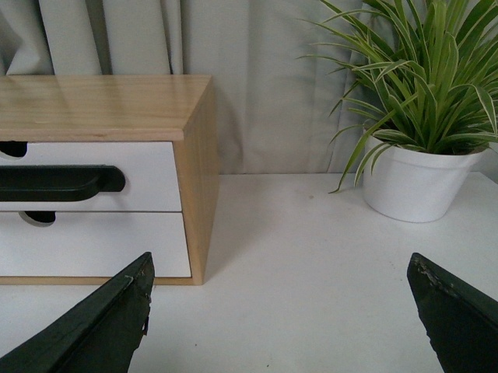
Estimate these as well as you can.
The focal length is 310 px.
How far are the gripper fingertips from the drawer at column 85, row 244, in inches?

12.7

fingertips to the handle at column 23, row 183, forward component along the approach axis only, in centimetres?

17.6

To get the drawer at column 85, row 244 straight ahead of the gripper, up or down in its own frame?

down

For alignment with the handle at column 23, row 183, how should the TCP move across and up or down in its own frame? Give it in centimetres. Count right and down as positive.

[-22.0, 6.9]

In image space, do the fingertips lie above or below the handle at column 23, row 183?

below

